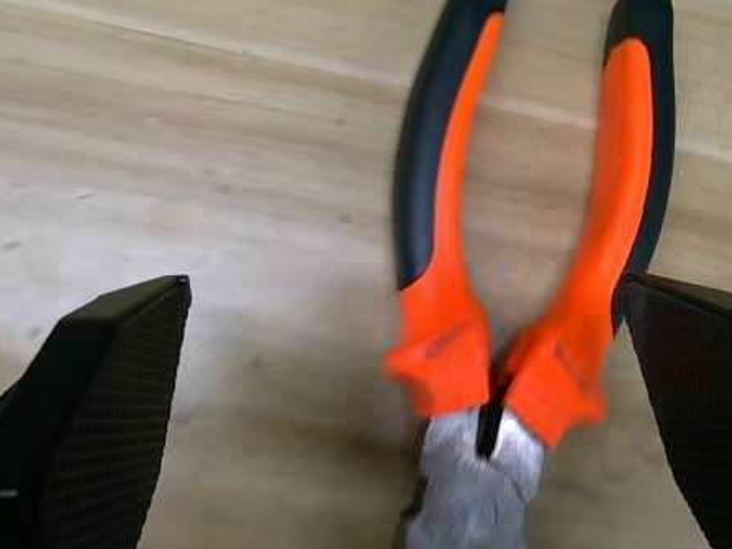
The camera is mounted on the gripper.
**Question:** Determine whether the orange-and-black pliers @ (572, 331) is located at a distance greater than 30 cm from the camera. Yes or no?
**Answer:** no

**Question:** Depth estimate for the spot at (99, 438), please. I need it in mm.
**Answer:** 67

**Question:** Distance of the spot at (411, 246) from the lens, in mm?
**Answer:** 137

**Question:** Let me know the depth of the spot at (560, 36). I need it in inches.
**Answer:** 6.8

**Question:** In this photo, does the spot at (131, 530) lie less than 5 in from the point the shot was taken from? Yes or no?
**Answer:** yes

